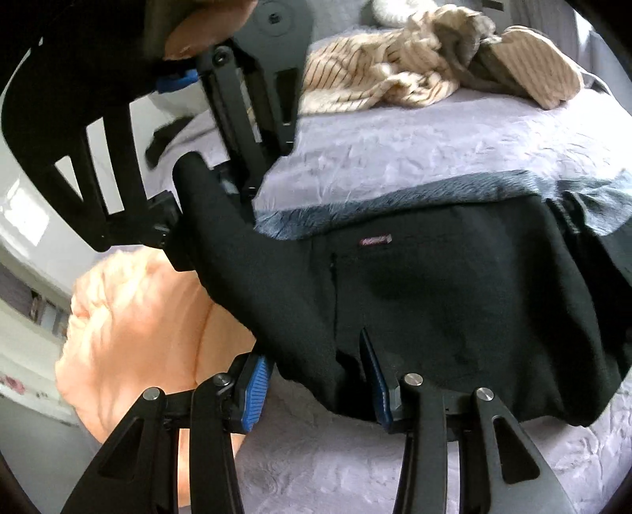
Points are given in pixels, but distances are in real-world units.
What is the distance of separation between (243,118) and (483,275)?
14.3cm

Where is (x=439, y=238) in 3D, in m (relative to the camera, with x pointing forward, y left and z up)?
(0.136, -0.075, 0.019)

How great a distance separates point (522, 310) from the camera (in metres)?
0.10

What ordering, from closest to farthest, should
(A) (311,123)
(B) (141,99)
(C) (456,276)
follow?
(C) (456,276) < (A) (311,123) < (B) (141,99)

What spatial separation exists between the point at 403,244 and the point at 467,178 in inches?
3.22

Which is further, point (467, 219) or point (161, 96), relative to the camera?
point (161, 96)

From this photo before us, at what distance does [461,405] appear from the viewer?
61mm

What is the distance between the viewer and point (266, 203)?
234 mm

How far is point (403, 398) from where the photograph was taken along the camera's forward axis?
0.07m

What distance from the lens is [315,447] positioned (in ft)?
0.36

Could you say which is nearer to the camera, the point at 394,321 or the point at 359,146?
the point at 394,321

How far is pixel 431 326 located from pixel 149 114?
6.303ft

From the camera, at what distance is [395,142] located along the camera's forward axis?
8.80 inches

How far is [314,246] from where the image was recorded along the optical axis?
6.22 inches

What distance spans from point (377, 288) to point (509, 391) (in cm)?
9.6

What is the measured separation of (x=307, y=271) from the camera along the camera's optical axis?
0.15 meters

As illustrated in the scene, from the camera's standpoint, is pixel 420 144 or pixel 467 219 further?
pixel 420 144

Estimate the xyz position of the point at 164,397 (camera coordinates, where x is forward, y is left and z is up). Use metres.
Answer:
(0.063, 0.053, -0.045)

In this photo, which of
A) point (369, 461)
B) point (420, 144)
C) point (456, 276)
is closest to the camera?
point (369, 461)

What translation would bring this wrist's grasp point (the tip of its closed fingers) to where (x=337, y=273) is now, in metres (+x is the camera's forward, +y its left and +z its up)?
(0.014, -0.012, 0.032)

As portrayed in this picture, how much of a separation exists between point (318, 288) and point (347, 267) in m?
0.02

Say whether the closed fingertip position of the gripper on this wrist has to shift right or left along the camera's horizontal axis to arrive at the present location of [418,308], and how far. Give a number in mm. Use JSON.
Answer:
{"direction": "right", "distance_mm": 55}

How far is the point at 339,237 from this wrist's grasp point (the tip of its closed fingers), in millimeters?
63

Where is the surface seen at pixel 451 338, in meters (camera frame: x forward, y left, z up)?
(0.107, -0.068, -0.035)

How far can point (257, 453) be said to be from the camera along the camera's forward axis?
114 mm

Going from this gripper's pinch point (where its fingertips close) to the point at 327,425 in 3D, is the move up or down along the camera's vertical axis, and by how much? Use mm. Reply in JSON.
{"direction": "down", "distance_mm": 52}

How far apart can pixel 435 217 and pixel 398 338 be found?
0.274 feet
